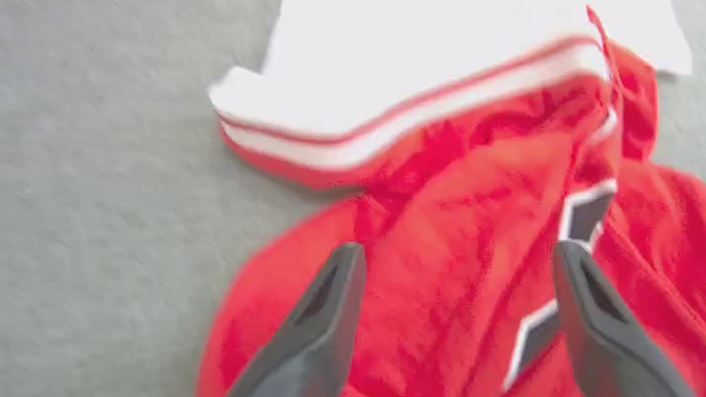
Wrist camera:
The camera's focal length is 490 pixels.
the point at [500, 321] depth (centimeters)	15
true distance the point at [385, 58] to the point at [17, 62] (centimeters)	13
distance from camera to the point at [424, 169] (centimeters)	18
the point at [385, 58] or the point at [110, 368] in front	point at [110, 368]
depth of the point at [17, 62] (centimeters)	19
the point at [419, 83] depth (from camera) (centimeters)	18
